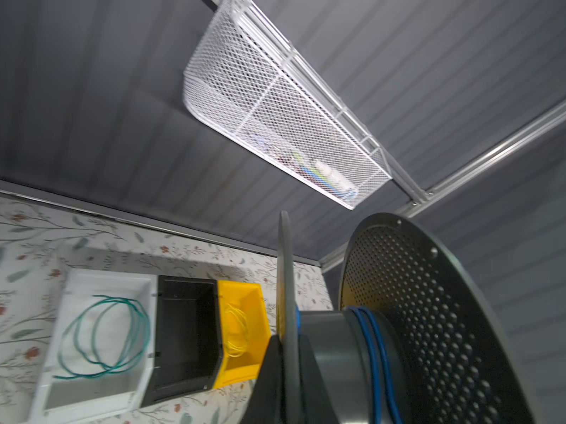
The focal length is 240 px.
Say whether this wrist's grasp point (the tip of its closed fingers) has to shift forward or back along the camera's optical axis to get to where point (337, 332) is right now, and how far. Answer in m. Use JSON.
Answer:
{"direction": "forward", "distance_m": 0.033}

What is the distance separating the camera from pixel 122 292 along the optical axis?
0.406m

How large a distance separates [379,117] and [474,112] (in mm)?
257

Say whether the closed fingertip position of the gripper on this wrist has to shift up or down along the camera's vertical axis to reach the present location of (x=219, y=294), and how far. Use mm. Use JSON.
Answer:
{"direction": "down", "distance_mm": 112}

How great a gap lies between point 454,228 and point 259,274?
2.016 feet

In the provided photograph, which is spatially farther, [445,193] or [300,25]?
[445,193]

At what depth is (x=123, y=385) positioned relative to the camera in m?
0.380

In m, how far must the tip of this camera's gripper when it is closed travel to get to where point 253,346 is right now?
0.518

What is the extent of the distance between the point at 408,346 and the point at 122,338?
1.549 feet

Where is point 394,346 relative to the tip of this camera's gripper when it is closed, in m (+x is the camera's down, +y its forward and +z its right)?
(0.015, 0.029, 0.057)

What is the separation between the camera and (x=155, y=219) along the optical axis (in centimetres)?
61.2

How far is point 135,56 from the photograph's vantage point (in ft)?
1.132

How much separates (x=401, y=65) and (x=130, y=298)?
2.036ft

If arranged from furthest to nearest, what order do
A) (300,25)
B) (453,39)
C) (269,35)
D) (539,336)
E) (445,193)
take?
(445,193), (539,336), (453,39), (300,25), (269,35)

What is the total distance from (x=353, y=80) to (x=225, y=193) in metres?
0.365

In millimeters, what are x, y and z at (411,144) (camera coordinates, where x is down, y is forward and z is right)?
(-161, 603, 328)

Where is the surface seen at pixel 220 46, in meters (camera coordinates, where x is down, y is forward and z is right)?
(-0.169, 0.262, -0.068)

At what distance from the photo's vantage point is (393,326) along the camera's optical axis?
13.0cm

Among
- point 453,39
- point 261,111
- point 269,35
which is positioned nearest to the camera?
point 261,111

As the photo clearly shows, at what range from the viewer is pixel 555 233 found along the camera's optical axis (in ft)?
1.876

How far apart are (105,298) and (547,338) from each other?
36.11 inches

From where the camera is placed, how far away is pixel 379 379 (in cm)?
11.5

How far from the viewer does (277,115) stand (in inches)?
12.62

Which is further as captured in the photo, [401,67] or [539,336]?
[539,336]

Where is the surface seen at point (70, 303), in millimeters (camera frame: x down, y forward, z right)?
(119, 337, -295)

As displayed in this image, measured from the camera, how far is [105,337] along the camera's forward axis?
1.311 feet

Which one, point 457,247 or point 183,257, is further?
point 457,247
